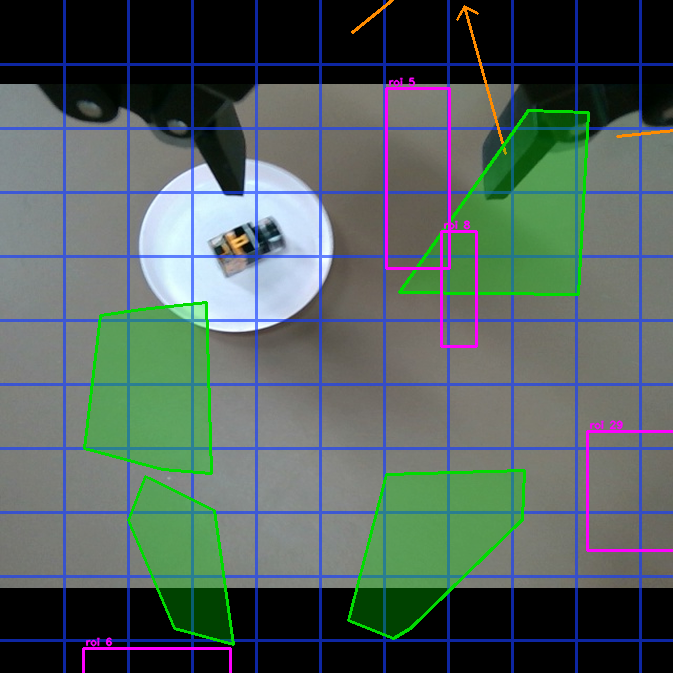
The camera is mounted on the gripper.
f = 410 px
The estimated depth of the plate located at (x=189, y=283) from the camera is 39.7cm.
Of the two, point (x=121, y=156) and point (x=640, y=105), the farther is point (x=121, y=156).
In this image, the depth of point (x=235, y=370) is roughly 38.7cm.
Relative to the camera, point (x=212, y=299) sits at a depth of 39.6cm.
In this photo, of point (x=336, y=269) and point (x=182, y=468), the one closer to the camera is point (x=182, y=468).
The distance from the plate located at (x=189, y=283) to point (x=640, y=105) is 36.7cm.
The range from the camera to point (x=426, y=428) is 39.3cm.
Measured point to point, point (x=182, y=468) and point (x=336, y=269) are 24.2cm apart.
